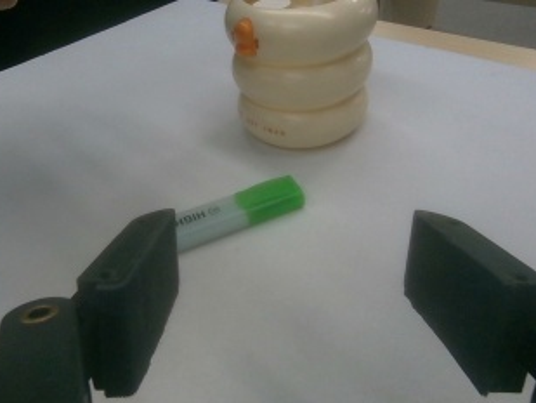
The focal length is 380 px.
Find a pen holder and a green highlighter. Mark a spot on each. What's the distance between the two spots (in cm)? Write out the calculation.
Pen holder: at (302, 58), depth: about 23.4 cm
Green highlighter: at (241, 211), depth: about 23.1 cm
Difference across the image: about 10.2 cm
Depth difference = 23.4 - 23.1 = 0.3 cm
Distance = sqrt(difference across the image^2 + depth difference^2) = sqrt(10.2^2 + 0.3^2) = 10.2 cm
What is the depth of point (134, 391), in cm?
7.2
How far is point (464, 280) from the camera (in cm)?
7.9
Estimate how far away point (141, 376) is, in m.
0.074
